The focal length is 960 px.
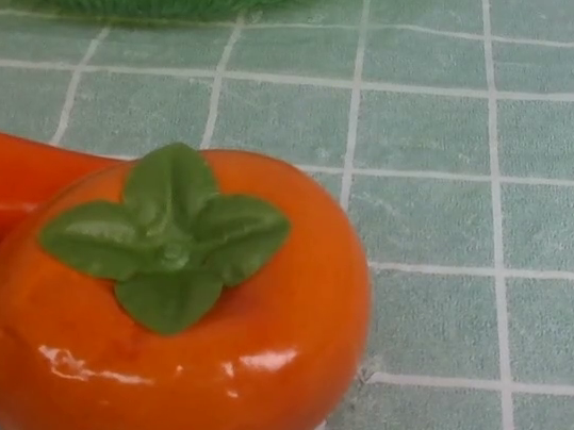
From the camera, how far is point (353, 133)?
32.6 cm

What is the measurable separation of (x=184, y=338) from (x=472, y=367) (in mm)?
93

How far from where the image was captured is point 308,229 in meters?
0.23

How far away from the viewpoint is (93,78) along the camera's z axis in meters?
0.35

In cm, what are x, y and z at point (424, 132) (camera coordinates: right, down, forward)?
(4.7, -2.8, 32.5)

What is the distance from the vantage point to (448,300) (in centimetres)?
27.5

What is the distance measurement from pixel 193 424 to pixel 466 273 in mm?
113

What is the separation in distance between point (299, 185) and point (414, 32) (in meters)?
0.15

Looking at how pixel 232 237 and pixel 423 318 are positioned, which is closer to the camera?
pixel 232 237

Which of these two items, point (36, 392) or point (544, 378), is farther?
point (544, 378)

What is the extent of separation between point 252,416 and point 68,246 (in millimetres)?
53

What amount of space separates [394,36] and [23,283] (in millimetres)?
199

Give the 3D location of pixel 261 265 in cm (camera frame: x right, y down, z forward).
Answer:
(-0.5, 1.1, 21.2)

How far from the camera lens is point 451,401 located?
252 millimetres

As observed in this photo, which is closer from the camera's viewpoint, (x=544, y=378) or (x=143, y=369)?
(x=143, y=369)

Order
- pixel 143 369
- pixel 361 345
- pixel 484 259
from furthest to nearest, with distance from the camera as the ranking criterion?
pixel 484 259
pixel 361 345
pixel 143 369

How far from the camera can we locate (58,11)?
0.38 meters

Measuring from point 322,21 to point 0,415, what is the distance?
0.688 feet

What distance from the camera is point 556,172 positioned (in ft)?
1.02

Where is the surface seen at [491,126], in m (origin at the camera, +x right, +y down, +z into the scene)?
(0.070, -0.031, 0.327)

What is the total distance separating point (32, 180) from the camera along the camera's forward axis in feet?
0.91

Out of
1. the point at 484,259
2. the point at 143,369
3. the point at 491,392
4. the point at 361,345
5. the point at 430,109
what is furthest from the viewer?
the point at 430,109

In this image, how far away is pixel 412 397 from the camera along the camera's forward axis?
9.98 inches
